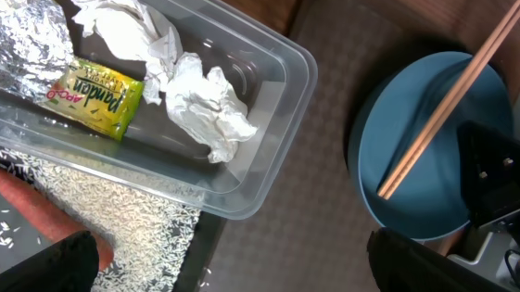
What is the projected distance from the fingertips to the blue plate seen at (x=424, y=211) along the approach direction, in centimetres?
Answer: 21.3cm
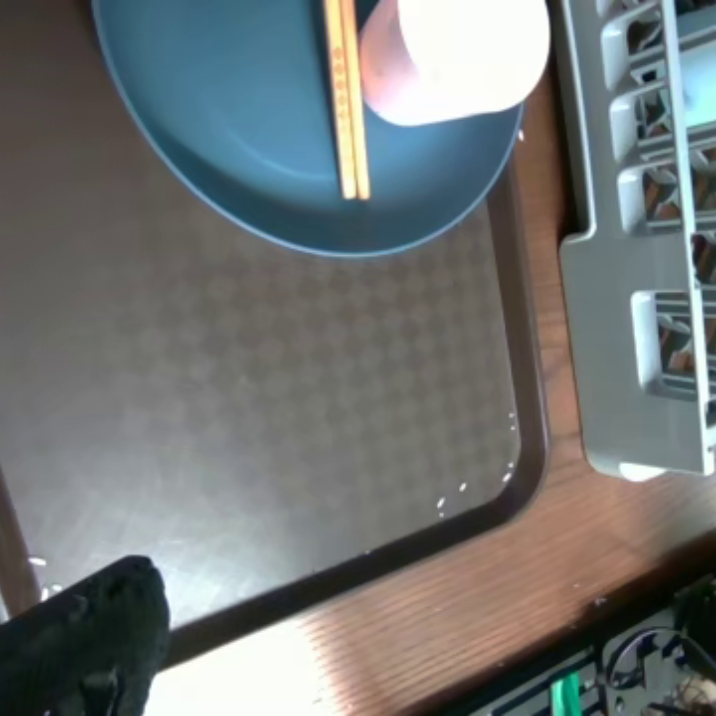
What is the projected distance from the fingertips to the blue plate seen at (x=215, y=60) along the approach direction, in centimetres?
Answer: 26.5cm
